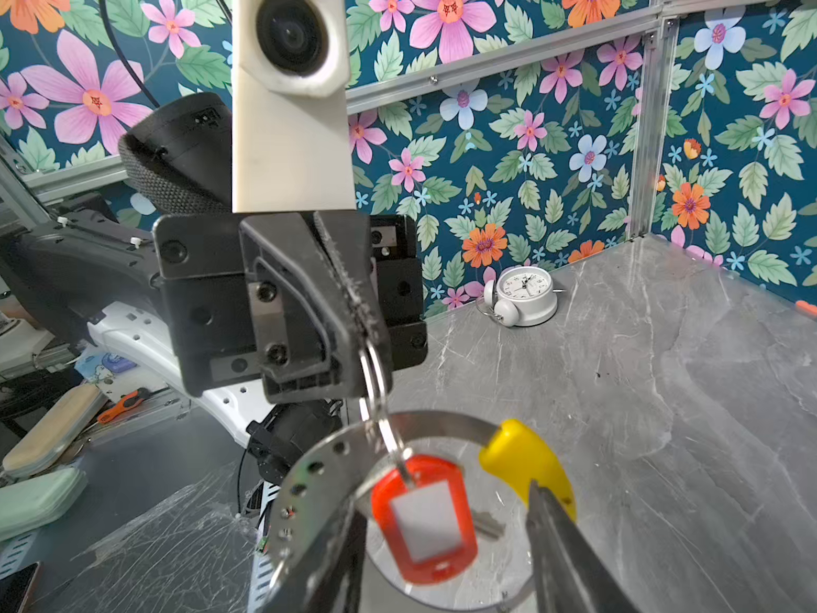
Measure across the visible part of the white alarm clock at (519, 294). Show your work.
Actual span ≈ 11.8 cm
Edge pixels: (513, 268), (527, 326)
Span in the image = √((527 - 513)² + (326 - 268)²) = 60 px
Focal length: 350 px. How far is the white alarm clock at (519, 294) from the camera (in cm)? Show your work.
Distance = focal length × actual span / span in the image = 350 × 11.8 / 60 = 68.8 cm
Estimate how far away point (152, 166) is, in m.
0.178
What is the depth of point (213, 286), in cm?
12.7
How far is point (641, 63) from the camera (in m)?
0.678
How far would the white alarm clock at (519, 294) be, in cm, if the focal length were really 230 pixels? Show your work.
Distance = focal length × actual span / span in the image = 230 × 11.8 / 60 = 45.2 cm
